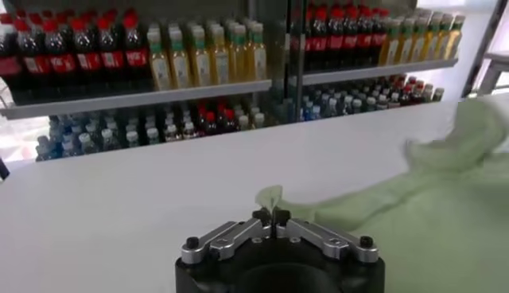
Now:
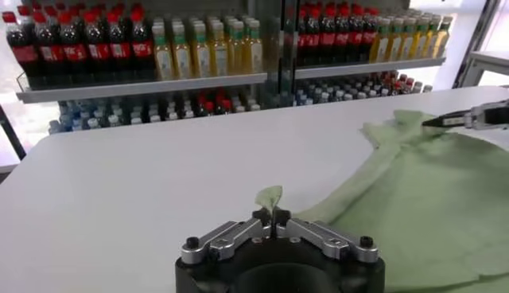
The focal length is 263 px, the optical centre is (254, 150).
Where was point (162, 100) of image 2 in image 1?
[160, 111]
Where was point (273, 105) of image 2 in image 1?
[278, 114]
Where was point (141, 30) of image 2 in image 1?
[135, 37]
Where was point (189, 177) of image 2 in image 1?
[194, 222]
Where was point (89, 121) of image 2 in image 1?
[80, 136]
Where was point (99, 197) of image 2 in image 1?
[78, 255]
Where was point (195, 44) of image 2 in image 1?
[193, 51]
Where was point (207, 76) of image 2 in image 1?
[207, 85]
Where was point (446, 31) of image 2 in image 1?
[459, 31]
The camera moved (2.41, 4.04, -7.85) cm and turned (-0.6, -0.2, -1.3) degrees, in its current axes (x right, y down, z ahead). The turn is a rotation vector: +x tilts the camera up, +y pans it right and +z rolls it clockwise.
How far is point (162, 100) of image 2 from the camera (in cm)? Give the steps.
Match in image 1: (160, 111)
Lens distortion: small
Without the rotation = (160, 111) rotated by (0.6, 0.2, 1.3) degrees = (162, 106)
Shift in y = 106 - 100 = 6 px, too small to triangulate
Estimated depth ≈ 123.2 cm
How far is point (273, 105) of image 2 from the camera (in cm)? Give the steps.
Match in image 1: (278, 114)
Lens distortion: small
Without the rotation = (278, 114) rotated by (0.6, 0.2, 1.3) degrees = (280, 112)
Shift in x = 280 - 273 = 7 px, too small to triangulate
Estimated depth ≈ 113.1 cm
